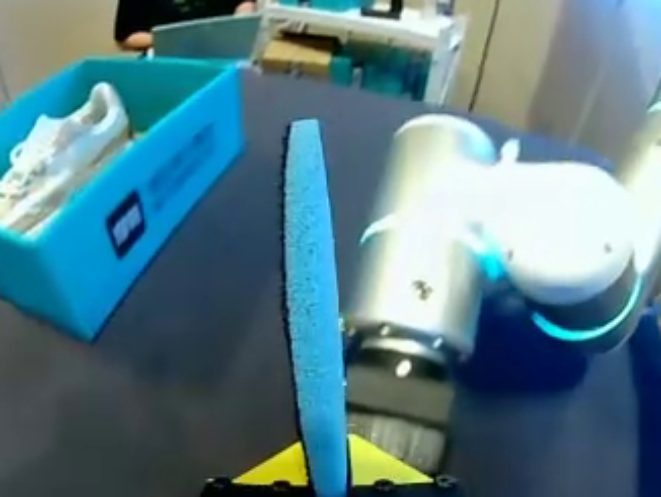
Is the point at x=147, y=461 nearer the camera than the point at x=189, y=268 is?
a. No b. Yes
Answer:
b. Yes
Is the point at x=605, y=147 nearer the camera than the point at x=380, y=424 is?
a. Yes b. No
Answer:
b. No
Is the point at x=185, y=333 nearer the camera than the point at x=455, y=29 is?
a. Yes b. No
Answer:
a. Yes
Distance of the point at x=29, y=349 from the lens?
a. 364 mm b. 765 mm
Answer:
a. 364 mm
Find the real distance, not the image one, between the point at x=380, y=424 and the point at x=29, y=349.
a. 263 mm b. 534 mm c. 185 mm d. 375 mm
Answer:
d. 375 mm
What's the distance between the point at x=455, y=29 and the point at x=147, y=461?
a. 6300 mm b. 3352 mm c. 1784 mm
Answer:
c. 1784 mm
